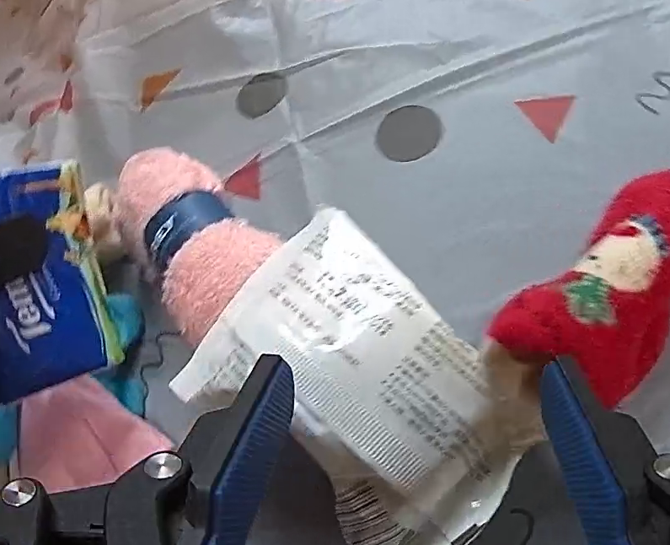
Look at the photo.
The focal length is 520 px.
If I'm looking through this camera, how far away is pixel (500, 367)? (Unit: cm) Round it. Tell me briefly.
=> Pixel (500, 367) sits 13 cm from the camera.
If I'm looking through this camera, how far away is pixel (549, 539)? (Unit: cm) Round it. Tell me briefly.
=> Pixel (549, 539) sits 14 cm from the camera.
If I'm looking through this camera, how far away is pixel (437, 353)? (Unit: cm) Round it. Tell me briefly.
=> Pixel (437, 353) sits 15 cm from the camera.
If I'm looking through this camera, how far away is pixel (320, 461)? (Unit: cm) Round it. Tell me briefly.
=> Pixel (320, 461) sits 14 cm from the camera.
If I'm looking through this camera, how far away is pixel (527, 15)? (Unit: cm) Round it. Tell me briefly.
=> Pixel (527, 15) sits 23 cm from the camera.
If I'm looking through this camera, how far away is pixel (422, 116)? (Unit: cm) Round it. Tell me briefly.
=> Pixel (422, 116) sits 23 cm from the camera.
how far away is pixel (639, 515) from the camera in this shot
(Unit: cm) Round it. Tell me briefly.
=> Pixel (639, 515) sits 6 cm from the camera.
